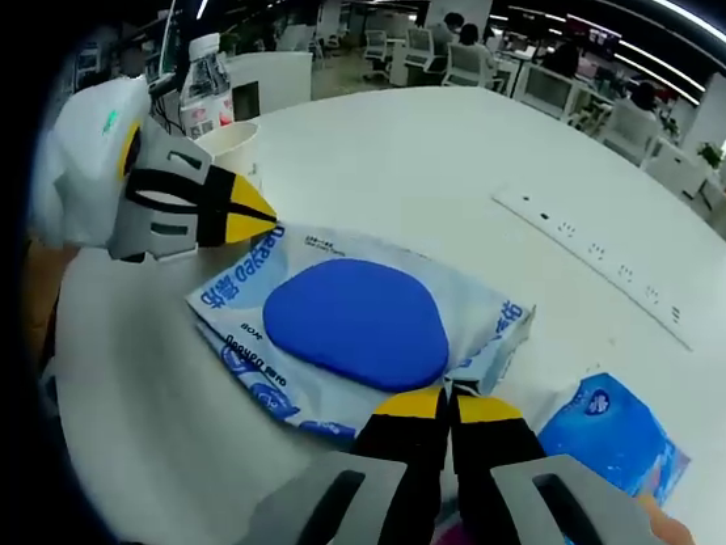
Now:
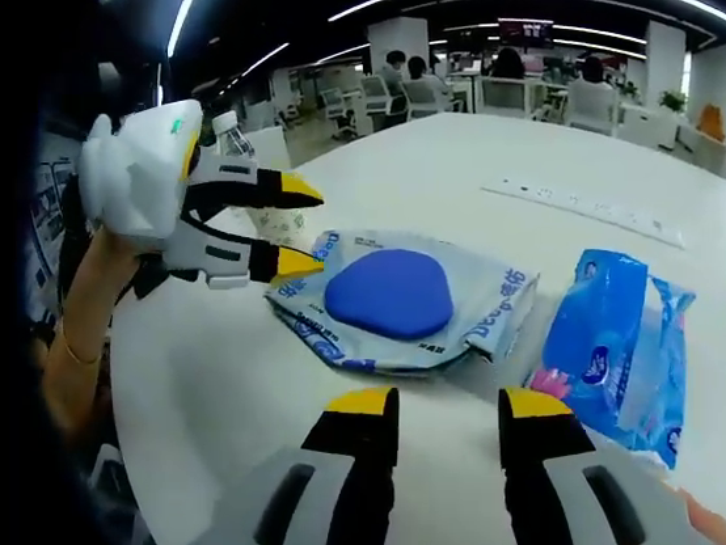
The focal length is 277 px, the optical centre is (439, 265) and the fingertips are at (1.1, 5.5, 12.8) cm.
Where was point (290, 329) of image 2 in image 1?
[216, 357]
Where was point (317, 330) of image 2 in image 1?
[256, 367]
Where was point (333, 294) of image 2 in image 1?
[275, 313]
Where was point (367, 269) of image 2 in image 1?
[323, 282]
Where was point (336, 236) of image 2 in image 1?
[281, 230]
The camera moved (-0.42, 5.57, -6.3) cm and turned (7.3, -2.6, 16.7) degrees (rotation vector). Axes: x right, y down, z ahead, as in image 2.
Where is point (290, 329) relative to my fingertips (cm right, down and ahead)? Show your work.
Match in image 1: (216, 357)
Lens distortion: too large to triangulate
Depth by eye ~ 20.7 cm
Right of the camera ~ -12.8 cm
Down from the camera ~ 5.4 cm
From the fingertips = (right, down, depth) - fingertips = (-12.8, 5.4, 20.7) - (1.1, 5.5, 12.8) = (-13.9, -0.1, 7.9) cm
Is that point where the fingertips would close? no
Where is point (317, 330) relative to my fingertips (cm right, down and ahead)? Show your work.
Match in image 1: (256, 367)
Lens distortion: too large to triangulate
Depth by eye ~ 19.0 cm
Right of the camera ~ -9.2 cm
Down from the camera ~ 4.9 cm
From the fingertips = (right, down, depth) - fingertips = (-9.2, 4.9, 19.0) - (1.1, 5.5, 12.8) = (-10.3, -0.6, 6.2) cm
Is that point where the fingertips would close? no
